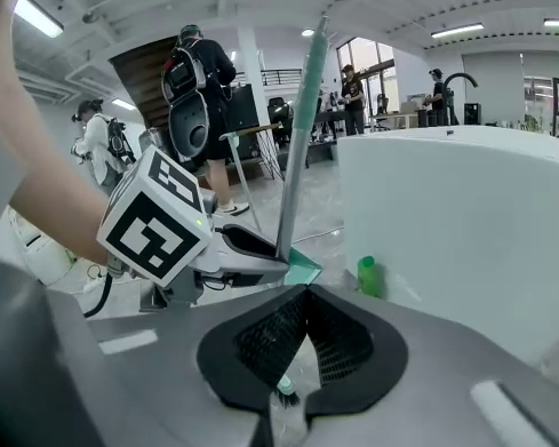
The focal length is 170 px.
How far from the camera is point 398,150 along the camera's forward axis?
28.0 centimetres

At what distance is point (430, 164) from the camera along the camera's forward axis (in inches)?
8.81

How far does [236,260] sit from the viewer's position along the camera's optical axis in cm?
17.6

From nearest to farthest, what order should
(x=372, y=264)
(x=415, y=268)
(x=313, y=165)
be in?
(x=415, y=268)
(x=372, y=264)
(x=313, y=165)

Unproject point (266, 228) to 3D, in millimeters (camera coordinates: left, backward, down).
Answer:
(90, -1239, 33)

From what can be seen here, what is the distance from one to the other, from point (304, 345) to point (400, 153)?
0.598 meters

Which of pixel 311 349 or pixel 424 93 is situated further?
pixel 424 93

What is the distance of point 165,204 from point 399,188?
1.312ft

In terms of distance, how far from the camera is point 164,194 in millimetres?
111

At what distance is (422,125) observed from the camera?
498 mm

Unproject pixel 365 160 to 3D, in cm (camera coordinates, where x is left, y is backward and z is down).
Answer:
(-21.5, -38.2, -16.0)

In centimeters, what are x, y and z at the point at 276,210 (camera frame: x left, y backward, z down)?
(3.0, -145.8, -10.6)

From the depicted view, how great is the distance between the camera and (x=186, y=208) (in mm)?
127

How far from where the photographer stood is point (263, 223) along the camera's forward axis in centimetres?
131.8

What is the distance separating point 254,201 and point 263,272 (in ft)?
5.305

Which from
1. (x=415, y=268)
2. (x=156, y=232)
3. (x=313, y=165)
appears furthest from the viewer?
(x=313, y=165)

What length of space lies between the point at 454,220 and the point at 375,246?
264 mm

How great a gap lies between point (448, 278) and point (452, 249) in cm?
7.5

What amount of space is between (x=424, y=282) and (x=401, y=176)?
0.891 ft

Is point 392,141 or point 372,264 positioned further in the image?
point 372,264

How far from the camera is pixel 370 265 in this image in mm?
443

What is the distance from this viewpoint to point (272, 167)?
2.508m
